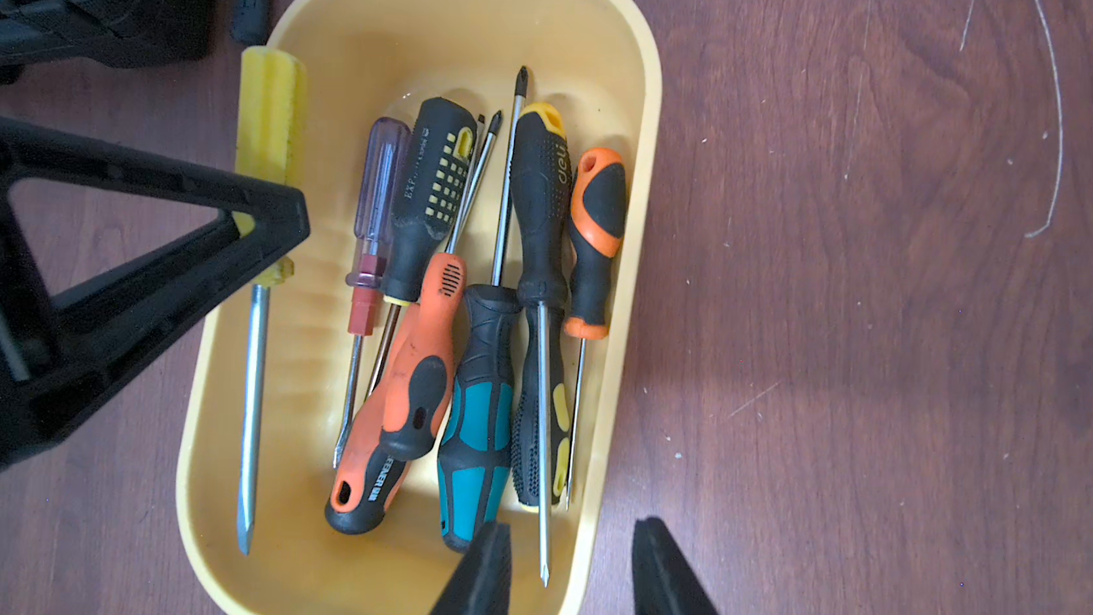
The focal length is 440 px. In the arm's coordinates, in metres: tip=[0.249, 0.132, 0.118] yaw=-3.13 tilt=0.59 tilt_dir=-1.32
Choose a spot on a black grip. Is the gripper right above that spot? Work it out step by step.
Black grip: at (427, 192)
Where the gripper would land: (601, 484)
Offset right in the picture ≈ -0.084 m
Offset up in the picture ≈ 0.106 m
Picture right, in the arm's axes = (cos(yaw), sin(yaw)) = (cos(-3.13), sin(-3.13)) = (-1.000, -0.012)
Picture up, in the arm's axes = (-sin(yaw), cos(yaw)) = (0.012, -1.000)
Move = offset right × picture right + offset up × picture up = -0.084 × (-1.000, -0.012) + 0.106 × (0.012, -1.000) = (0.085, -0.105) m
New position = tip + move = (0.249, 0.132) + (0.085, -0.105) = (0.334, 0.027) m
Distance to move = √(0.085² + (-0.105)²) = 0.135 m
Lined up (within 0.02 m)? 0.135 ≥ 0.02, so no
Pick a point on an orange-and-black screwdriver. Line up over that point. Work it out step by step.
Orange-and-black screwdriver: at (598, 206)
Where the gripper would land: (601, 484)
Offset right in the picture ≈ -0.005 m
Offset up in the picture ≈ 0.096 m
Picture right, in the arm's axes = (cos(yaw), sin(yaw)) = (cos(-3.13), sin(-3.13)) = (-1.000, -0.012)
Picture up, in the arm's axes = (-sin(yaw), cos(yaw)) = (0.012, -1.000)
Move = offset right × picture right + offset up × picture up = -0.005 × (-1.000, -0.012) + 0.096 × (0.012, -1.000) = (0.006, -0.096) m
New position = tip + move = (0.249, 0.132) + (0.006, -0.096) = (0.255, 0.036) m
Distance to move = √(0.006² + (-0.096)²) = 0.096 m
Lined up before moving (within 0.02 m)? 0.096 ≥ 0.02, so no
